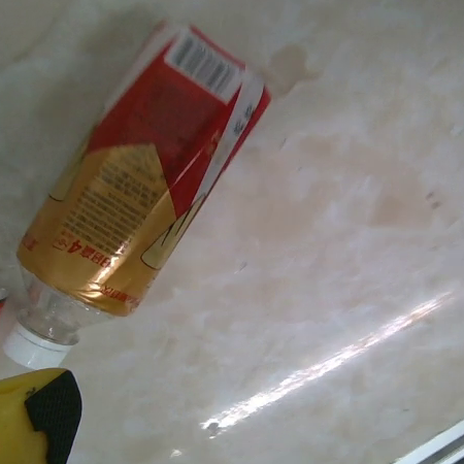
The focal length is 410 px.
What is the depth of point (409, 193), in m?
0.282
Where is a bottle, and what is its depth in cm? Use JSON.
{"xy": [178, 117], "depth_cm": 18.6}
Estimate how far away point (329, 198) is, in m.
0.270
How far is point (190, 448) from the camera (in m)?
0.257
